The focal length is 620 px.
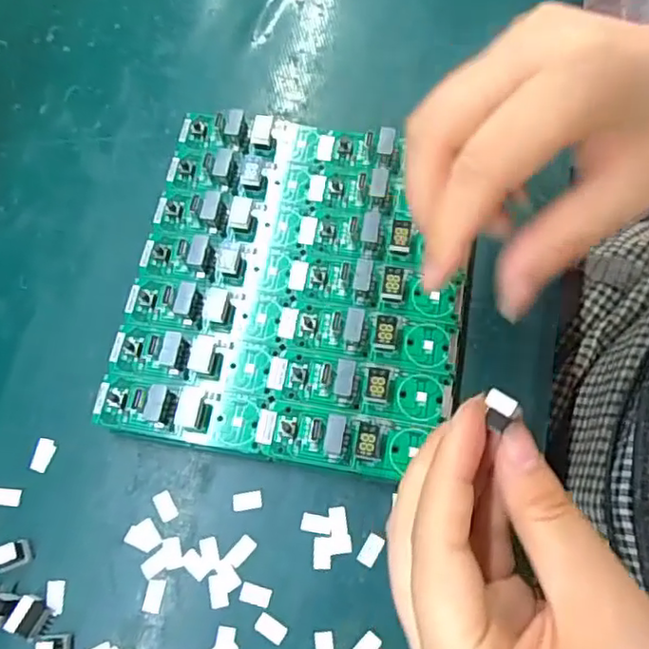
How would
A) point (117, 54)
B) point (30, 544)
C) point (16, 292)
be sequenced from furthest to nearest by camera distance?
point (117, 54)
point (16, 292)
point (30, 544)

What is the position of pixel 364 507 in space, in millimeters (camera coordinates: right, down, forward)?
(16, 73, 246)

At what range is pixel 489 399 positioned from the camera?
0.592 feet

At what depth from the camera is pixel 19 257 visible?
0.942 ft

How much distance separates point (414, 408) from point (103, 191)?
0.596 ft

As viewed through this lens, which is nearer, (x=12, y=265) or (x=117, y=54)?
(x=12, y=265)

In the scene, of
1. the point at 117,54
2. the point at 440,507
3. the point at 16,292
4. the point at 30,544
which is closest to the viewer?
the point at 440,507

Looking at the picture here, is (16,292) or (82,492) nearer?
(82,492)

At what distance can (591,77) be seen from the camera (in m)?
0.163

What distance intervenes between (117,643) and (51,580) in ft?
0.117

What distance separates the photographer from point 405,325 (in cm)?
25.3

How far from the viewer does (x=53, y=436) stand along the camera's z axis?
0.260 meters

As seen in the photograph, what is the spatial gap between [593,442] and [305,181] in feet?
0.675

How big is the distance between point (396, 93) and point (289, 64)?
0.192 ft

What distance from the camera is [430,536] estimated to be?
0.164m

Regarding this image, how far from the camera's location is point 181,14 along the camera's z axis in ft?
1.095

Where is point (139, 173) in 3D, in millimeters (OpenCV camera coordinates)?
(-91, -74, 302)

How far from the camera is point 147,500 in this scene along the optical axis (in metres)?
0.252

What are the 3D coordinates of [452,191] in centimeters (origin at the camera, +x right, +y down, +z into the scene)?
(3.8, -4.0, 18.1)

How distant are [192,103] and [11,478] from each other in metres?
0.193

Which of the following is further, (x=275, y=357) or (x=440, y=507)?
(x=275, y=357)

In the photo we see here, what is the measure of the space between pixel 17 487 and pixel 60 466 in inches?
0.72

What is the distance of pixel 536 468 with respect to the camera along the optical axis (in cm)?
17.7
